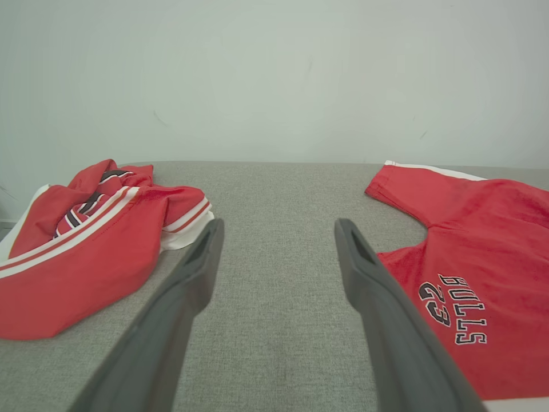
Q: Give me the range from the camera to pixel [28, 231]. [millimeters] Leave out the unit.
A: 238
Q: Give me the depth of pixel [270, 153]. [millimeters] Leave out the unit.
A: 605
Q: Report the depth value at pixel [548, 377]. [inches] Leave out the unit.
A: 7.4
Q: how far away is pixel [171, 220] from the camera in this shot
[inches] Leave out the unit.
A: 10.1
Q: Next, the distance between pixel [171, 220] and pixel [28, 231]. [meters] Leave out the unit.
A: 0.122
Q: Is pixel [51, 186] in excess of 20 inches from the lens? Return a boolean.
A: false
